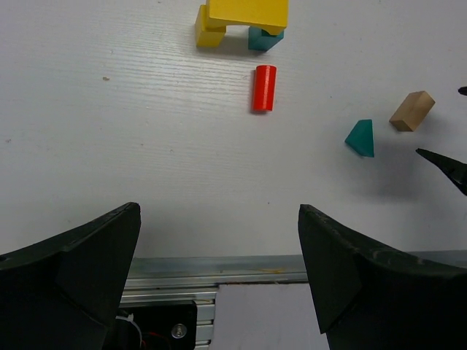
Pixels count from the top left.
### The length of the cylinder is what? Answer in a sentence.
The actual length of the cylinder is close to 5.1 cm.

### will need to grip the cylinder, how wide is it
Answer in a sentence.
Side to side, the width of the cylinder is about 2.4 cm.

### Not the length, the width: how wide is the tan block? Answer in a sentence.
The tan block measures 3.3 cm across.

### What's the depth to the tan block? Answer in a sentence.
The camera is separated from the tan block by 37.3 cm.

